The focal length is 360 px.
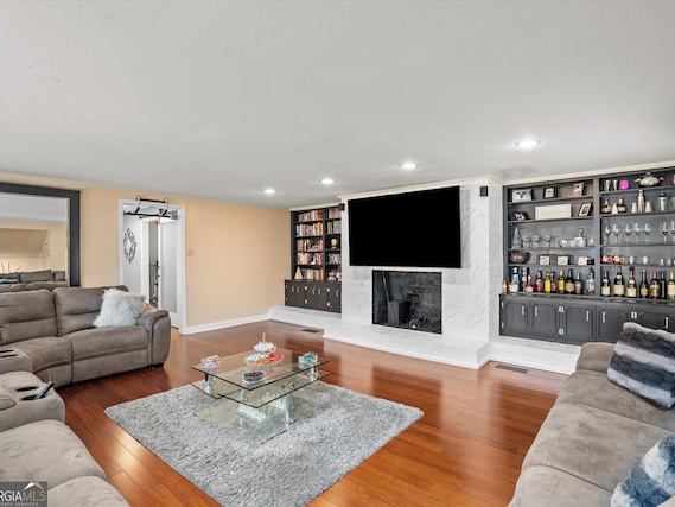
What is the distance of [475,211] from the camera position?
15.6ft

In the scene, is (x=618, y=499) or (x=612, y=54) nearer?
(x=618, y=499)

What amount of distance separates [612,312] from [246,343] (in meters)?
4.87

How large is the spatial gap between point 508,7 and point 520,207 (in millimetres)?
4134

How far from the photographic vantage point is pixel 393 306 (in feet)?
19.3

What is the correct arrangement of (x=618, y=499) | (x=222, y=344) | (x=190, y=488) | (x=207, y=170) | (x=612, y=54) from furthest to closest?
(x=222, y=344), (x=207, y=170), (x=190, y=488), (x=612, y=54), (x=618, y=499)

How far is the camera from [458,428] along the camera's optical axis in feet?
9.30

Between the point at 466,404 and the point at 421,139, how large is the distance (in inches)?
94.6

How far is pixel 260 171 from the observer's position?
168 inches

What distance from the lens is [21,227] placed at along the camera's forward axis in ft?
15.4

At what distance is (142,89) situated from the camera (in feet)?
7.03

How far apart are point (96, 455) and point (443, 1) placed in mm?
3347

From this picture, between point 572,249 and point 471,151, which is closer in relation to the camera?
point 471,151

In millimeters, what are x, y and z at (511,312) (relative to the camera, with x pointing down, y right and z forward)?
(795, 2341, 4768)

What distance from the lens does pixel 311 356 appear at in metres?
3.54

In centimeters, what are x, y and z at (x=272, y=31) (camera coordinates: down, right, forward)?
(-96, -28, 159)

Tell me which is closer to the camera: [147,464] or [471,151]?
[147,464]

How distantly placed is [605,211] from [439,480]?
397 cm

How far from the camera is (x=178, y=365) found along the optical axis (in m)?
4.60

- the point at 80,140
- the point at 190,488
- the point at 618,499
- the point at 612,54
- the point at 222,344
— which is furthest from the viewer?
the point at 222,344

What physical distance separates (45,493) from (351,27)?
7.26 ft

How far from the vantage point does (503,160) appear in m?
3.79

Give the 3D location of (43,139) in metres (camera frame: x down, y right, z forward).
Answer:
(-0.94, -2.41, 3.07)
